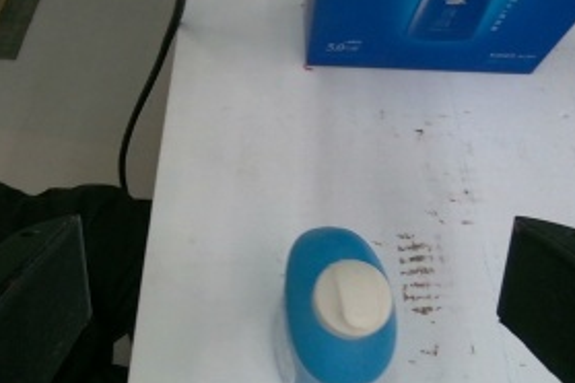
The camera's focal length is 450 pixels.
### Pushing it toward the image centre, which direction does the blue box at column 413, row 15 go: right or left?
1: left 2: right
1

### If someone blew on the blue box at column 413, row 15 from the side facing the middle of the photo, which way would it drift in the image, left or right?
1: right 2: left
1

